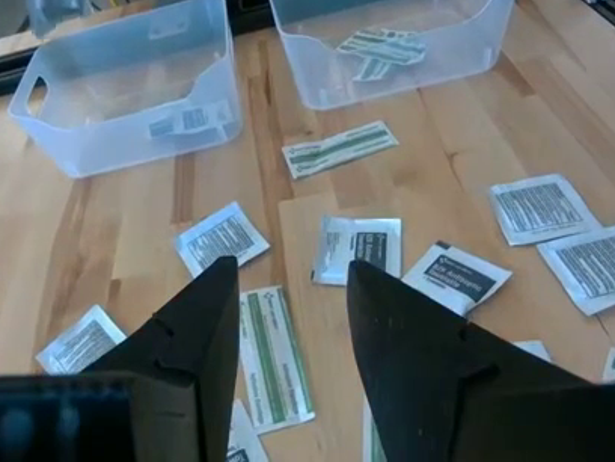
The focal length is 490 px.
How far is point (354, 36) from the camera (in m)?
0.50
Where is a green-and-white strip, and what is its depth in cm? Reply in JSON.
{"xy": [276, 385], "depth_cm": 27.8}
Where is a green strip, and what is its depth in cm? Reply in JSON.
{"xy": [264, 348], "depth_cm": 29.6}
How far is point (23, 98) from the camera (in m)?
0.43
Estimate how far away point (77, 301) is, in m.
0.36
